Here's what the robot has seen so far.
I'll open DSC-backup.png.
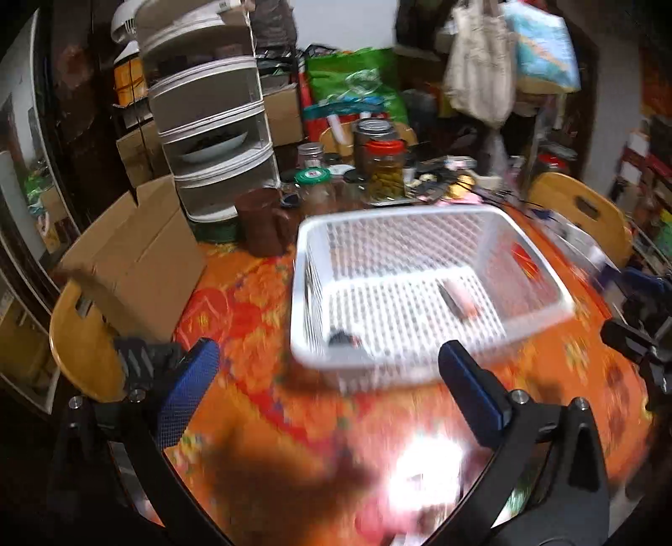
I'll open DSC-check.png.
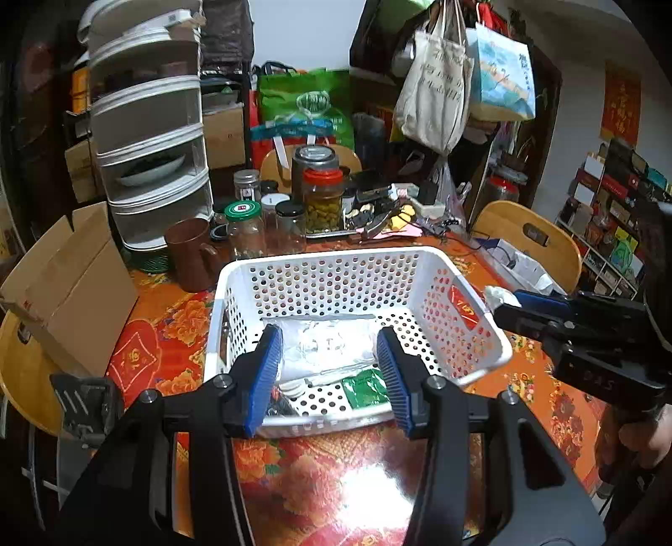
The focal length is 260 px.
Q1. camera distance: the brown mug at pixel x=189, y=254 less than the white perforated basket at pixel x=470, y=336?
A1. nope

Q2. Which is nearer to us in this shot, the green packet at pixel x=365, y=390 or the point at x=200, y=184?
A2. green packet at pixel x=365, y=390

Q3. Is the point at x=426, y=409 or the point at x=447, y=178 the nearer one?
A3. point at x=426, y=409

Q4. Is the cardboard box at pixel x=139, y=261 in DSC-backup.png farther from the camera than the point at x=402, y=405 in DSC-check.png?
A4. yep

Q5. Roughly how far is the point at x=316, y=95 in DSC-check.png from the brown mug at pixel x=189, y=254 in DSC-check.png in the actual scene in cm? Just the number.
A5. 77.2

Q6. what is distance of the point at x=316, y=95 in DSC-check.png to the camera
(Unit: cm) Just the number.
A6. 81.5

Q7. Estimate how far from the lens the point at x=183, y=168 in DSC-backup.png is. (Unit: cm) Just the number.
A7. 43.8

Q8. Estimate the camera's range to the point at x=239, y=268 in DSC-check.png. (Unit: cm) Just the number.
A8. 32.0

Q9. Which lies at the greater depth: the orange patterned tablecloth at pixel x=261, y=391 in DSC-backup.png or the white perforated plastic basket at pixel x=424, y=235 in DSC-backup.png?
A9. white perforated plastic basket

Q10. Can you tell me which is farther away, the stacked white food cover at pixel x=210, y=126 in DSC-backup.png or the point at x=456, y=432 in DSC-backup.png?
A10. stacked white food cover at pixel x=210, y=126 in DSC-backup.png

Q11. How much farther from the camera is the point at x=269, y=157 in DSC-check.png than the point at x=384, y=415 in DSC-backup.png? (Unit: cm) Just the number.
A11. 63.6

